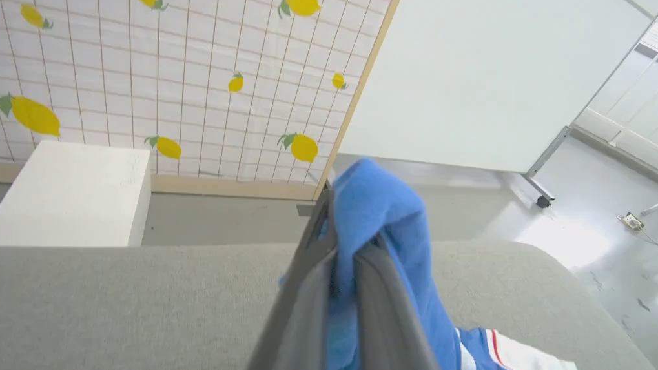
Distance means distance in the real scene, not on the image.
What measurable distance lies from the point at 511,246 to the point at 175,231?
2.487ft

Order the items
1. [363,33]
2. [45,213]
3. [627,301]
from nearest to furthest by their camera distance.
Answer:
[45,213], [363,33], [627,301]

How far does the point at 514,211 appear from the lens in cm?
146.6

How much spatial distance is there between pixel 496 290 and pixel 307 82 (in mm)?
574

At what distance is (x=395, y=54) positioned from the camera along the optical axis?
38.13 inches

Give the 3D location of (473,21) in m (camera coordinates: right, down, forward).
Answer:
(0.454, -0.515, 0.961)

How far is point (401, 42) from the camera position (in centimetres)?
94.6

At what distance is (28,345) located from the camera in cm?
23.9

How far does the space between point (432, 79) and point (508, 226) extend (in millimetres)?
743

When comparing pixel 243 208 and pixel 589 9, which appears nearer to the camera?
pixel 243 208

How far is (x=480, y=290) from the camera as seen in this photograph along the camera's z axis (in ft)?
1.494

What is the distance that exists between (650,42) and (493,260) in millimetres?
3239

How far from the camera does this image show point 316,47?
693 millimetres

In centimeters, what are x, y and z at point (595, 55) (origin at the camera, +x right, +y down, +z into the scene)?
(107.1, -51.9, 120.6)

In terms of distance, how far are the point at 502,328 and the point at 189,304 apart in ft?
1.262

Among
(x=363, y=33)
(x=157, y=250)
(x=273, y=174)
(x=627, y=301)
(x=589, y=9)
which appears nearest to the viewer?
(x=157, y=250)

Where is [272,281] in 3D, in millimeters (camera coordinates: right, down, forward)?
(-64, 108, 356)

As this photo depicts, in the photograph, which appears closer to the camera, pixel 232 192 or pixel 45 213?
pixel 45 213

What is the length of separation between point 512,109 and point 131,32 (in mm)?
1331

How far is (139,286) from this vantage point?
0.307m

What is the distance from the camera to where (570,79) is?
4.122ft

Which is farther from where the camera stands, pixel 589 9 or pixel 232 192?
pixel 589 9

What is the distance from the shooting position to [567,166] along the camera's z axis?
2172 millimetres
